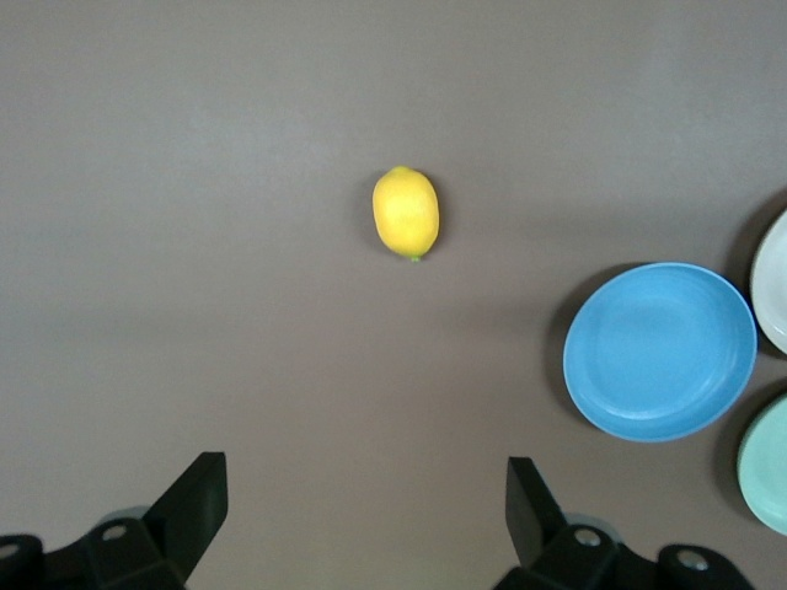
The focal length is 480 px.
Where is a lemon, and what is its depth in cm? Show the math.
Location: (402, 197)
Edge pixels: (405, 167), (405, 256)
Apparent size = 256 − 167 = 89 px
Real size ≈ 8.4 cm
Distance from the camera = focal length × real size ÷ apparent size = 480 × 8.4 ÷ 89 = 45.3 cm
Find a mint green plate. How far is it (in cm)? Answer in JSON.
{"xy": [764, 448], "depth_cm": 52.2}
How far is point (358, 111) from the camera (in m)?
0.48
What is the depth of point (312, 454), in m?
0.57
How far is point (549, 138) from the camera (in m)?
0.48
